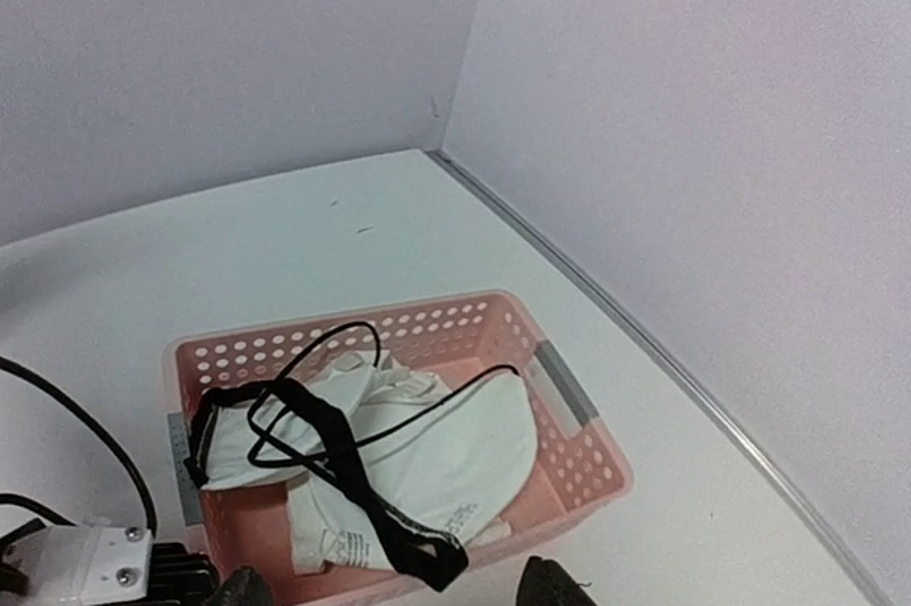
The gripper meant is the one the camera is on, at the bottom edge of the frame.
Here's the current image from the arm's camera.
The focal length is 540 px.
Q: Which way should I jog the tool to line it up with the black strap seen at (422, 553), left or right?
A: right
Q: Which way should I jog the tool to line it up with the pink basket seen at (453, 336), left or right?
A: right
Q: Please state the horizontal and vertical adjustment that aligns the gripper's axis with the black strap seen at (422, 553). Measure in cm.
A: 1.5 right, 15.2 down
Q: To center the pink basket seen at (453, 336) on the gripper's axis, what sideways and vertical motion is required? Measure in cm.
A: 5.3 right, 13.7 down
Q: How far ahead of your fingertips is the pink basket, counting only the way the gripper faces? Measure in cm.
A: 36.2
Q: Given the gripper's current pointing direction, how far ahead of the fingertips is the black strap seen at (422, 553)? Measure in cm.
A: 13.4
